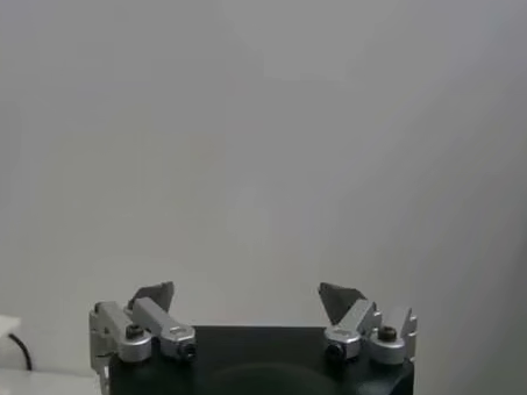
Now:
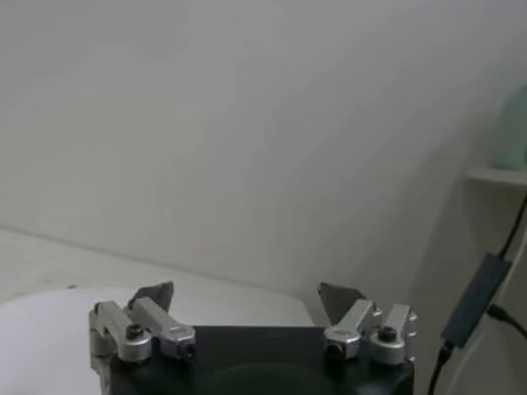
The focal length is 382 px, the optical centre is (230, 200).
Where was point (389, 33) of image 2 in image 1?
[453, 106]
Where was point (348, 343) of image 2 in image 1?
on the gripper
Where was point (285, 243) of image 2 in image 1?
hidden
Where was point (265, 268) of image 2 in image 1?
hidden
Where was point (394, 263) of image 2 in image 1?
out of view
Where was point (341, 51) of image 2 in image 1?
[406, 136]
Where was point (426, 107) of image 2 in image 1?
[516, 172]
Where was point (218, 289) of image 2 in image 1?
out of view
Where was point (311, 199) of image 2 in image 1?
[409, 294]
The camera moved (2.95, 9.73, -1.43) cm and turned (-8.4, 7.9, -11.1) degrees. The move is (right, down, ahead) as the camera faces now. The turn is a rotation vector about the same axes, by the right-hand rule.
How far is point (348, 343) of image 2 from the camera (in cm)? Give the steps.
In image 1: it moves with the camera, so can't triangulate
Depth by eye ≈ 14.4 cm
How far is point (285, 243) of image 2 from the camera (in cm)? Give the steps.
In image 1: hidden, so can't triangulate
Depth by eye ≈ 63.6 cm
